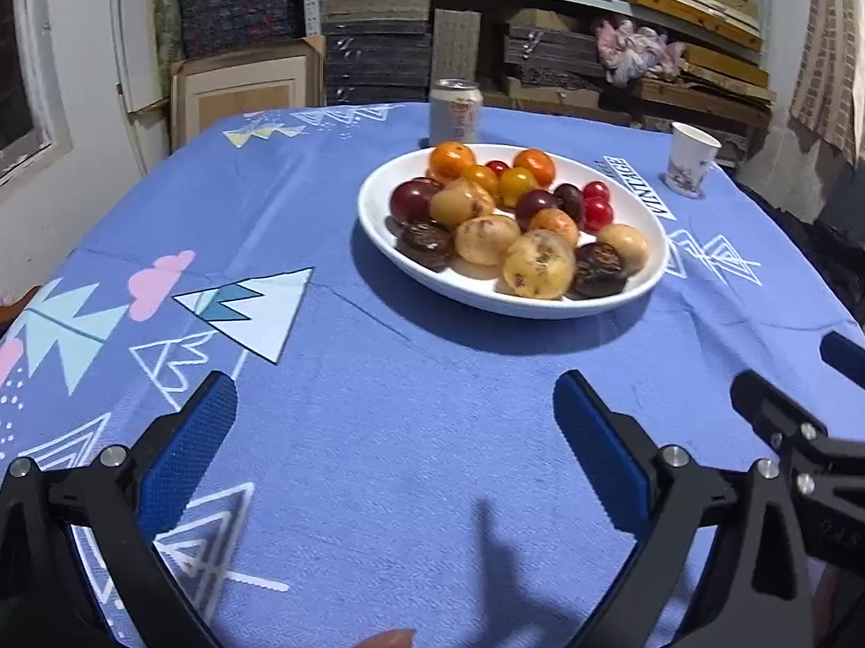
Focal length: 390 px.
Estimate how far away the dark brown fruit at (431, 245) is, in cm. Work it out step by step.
Real size ≈ 3.8 cm
Edge pixels: (404, 230), (452, 257)
Apparent size = √((452 − 404)² + (257 − 230)²) = 55 px
Depth = focal length × real size ÷ apparent size = 390 × 3.8 ÷ 55 = 26.9 cm
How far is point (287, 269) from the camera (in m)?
0.289
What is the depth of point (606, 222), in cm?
30.0
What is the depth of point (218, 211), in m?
0.364
